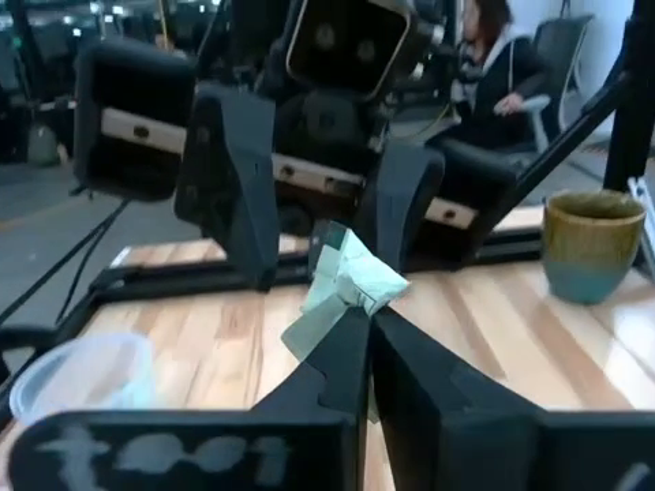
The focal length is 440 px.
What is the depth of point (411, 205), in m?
0.179
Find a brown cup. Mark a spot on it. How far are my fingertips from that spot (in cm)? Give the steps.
Where the fingertips would meet: pixel (374, 327), depth ~ 11.0 cm
Brown cup: pixel (590, 232), depth ~ 46.1 cm
Ahead = object depth - fingertip depth = 46.1 - 11.0 = 35.1 cm
Right of the fingertips ~ 25.9 cm
Down from the fingertips ~ -3.7 cm
Straight-line distance = sqrt(ahead**2 + right**2 + down**2) = sqrt(35.1**2 + 25.9**2 + (-3.7)**2) = 43.8 cm
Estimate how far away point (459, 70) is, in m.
1.749
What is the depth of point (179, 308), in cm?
59.2
